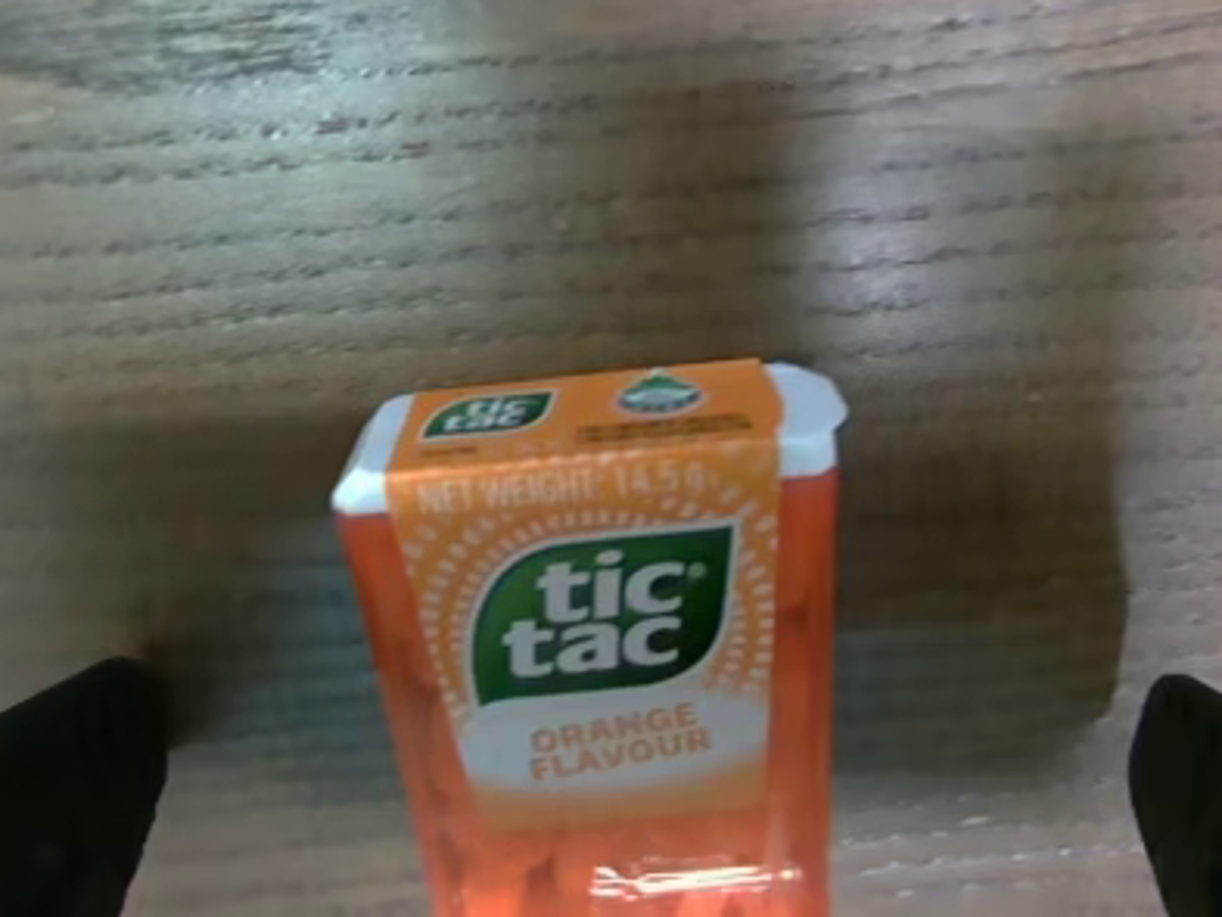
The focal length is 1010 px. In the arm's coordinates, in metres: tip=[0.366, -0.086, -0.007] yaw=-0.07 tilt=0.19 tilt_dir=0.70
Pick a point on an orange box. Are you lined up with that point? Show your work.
Orange box: pixel (598, 638)
Where the gripper would land: (627, 733)
Gap right in the picture ≈ -0.003 m
Gap up in the picture ≈ 0.019 m
Picture right, in the arm's axes = (cos(yaw), sin(yaw)) = (cos(-0.07), sin(-0.07)) = (0.998, -0.070)
Picture up, in the arm's axes = (-sin(yaw), cos(yaw)) = (0.070, 0.998)
Move = gap right * picture right + gap up * picture up = -0.003 * (0.998, -0.070) + 0.019 * (0.070, 0.998) = (-0.002, 0.019) m
Target = tip + move = (0.366, -0.086) + (-0.002, 0.019) = (0.364, -0.067) m
Length of the move = sqrt((-0.002)^2 + 0.019^2) = 0.019 m
Lined up (within 0.02 m)? 0.019 < 0.02, so yes
